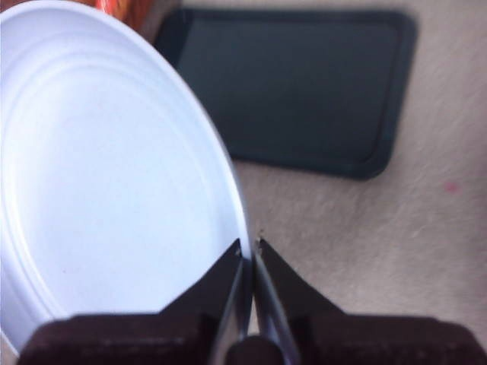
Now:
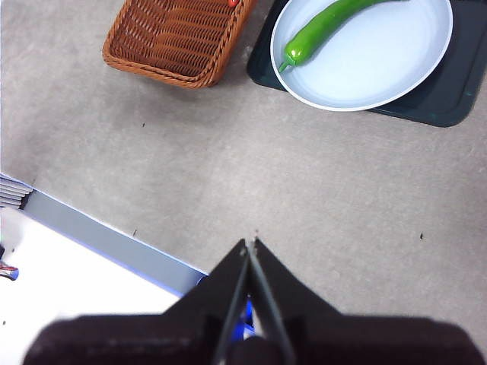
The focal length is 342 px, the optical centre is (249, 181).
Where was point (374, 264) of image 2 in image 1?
out of view
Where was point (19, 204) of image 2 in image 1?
out of view
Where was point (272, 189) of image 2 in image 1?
hidden
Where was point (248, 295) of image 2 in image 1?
on the gripper
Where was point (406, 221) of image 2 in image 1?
hidden
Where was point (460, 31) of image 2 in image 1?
[368, 60]
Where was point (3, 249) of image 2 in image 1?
out of view
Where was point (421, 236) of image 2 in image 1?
hidden
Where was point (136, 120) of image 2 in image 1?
hidden
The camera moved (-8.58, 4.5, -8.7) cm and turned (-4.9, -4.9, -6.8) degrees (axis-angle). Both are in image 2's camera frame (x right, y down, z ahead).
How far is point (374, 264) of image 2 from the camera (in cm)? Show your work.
Same point in image 1: out of view, so can't triangulate
Depth by eye: about 35.5 cm
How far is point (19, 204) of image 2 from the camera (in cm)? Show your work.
Same point in image 1: out of view, so can't triangulate
Depth by eye: about 54.8 cm
